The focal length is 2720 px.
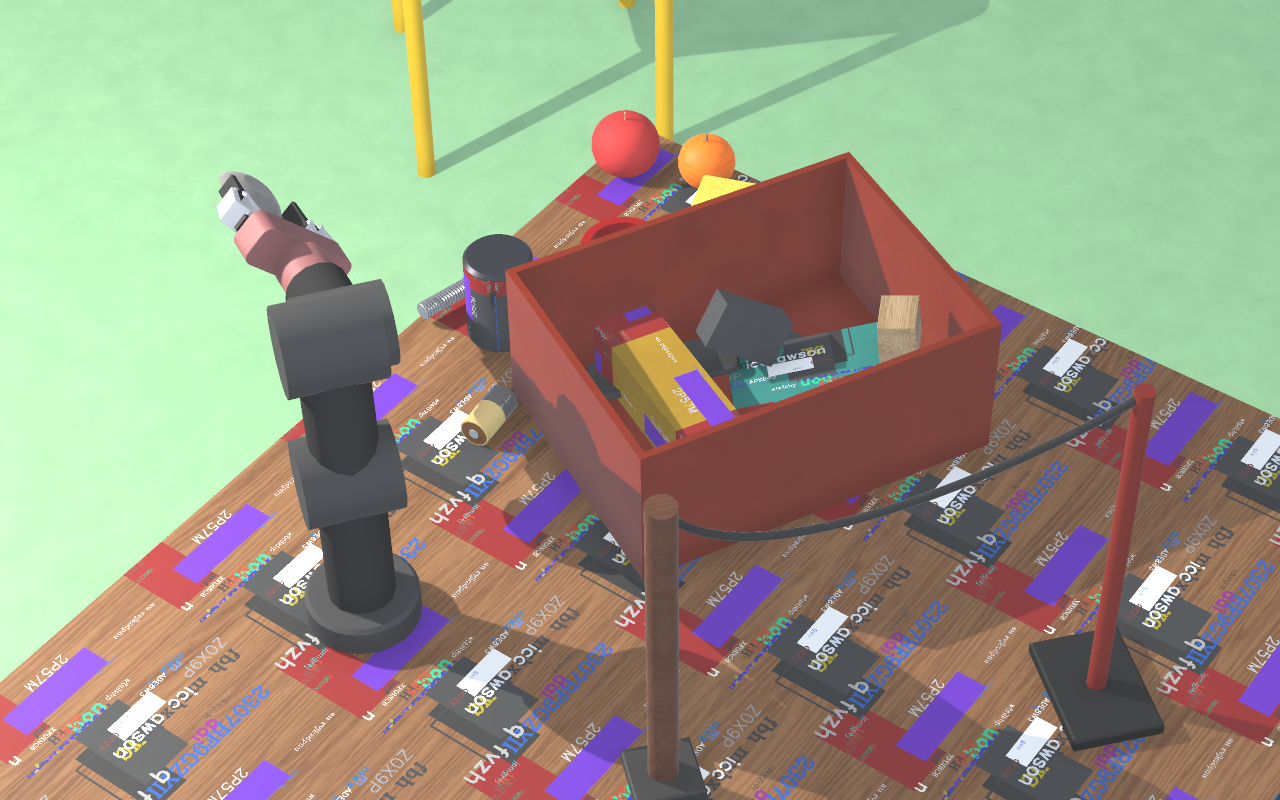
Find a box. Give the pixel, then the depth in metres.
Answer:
(658, 377), 2.724 metres

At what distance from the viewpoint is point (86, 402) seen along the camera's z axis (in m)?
3.927

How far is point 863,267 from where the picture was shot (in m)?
2.918

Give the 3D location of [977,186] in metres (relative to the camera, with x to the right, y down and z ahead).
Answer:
(0.526, -0.333, 4.243)

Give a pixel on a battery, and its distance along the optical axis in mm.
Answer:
(489, 415), 2796 mm

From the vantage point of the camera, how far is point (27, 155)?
432.3 centimetres

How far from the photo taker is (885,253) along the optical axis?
2.855 meters

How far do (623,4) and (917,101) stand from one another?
0.541 metres

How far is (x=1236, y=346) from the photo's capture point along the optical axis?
13.062 feet

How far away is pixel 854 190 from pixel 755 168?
141.5 cm

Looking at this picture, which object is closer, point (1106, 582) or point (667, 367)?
point (1106, 582)

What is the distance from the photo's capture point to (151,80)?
445.6cm

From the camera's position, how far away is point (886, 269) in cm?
286.6

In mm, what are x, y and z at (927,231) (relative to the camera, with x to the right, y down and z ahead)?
(440, -258, 4169)

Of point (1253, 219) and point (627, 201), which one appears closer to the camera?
point (627, 201)

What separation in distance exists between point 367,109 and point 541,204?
0.373 metres

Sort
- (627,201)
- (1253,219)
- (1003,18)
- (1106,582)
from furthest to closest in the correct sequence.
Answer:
(1003,18)
(1253,219)
(627,201)
(1106,582)

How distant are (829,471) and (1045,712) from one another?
33.0cm

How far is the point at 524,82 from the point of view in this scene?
4.441 m
